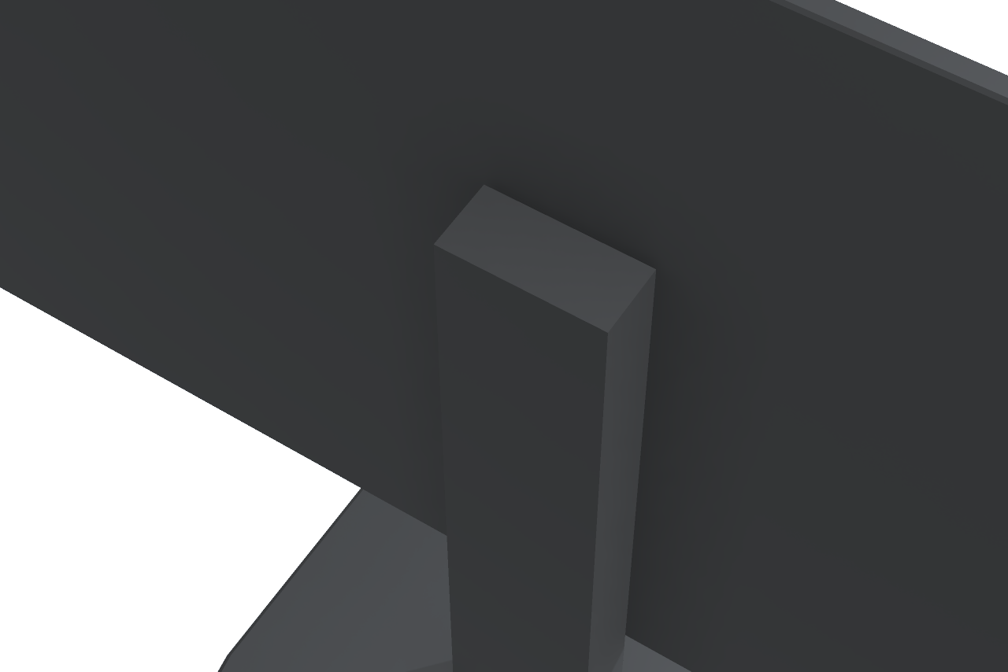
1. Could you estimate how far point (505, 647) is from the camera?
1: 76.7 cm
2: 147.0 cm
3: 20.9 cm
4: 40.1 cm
1
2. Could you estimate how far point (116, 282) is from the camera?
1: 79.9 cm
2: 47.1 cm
1
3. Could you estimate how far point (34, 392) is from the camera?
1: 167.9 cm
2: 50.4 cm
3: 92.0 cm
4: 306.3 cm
3
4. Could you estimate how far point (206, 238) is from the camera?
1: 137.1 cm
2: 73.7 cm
2
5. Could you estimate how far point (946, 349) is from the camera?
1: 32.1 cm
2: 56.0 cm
2
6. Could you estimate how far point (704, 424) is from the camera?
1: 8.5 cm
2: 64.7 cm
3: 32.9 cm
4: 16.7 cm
2
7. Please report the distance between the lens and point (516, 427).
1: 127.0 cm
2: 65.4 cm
2
